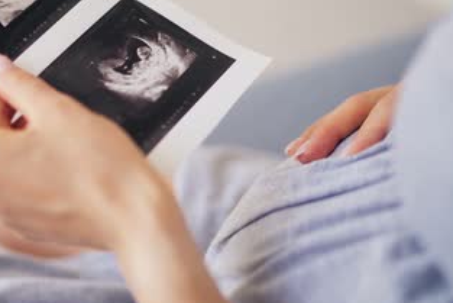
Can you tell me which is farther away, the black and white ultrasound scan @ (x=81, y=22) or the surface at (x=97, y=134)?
The black and white ultrasound scan @ (x=81, y=22)
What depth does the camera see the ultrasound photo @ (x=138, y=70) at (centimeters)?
Approximately 54 centimeters
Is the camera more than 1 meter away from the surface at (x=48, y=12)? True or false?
False
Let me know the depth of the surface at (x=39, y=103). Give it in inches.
Approximately 19 inches
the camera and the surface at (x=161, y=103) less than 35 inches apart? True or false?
True
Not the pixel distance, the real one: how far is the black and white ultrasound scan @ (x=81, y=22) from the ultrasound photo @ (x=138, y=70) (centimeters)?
Approximately 5 centimeters
